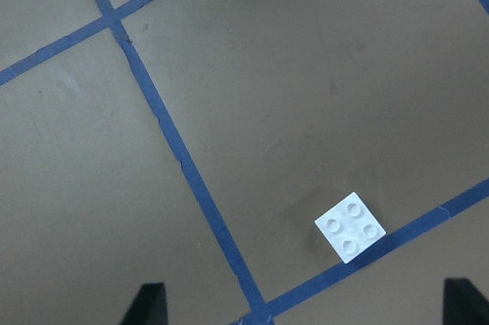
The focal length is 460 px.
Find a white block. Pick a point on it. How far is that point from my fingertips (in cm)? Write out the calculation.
Where the fingertips would meet: at (302, 292), depth ~ 16.0 cm
White block: at (348, 225), depth ~ 28.1 cm
Forward = object depth - fingertip depth = 28.1 - 16.0 = 12.1 cm
Right of the fingertips ~ 3.7 cm
Down from the fingertips ~ 0.2 cm
Total distance = sqrt(forward**2 + right**2 + down**2) = sqrt(12.1**2 + 3.7**2 + 0.2**2) = 12.7 cm
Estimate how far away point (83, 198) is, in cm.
31.9
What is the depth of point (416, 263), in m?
0.291
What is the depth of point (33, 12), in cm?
34.8
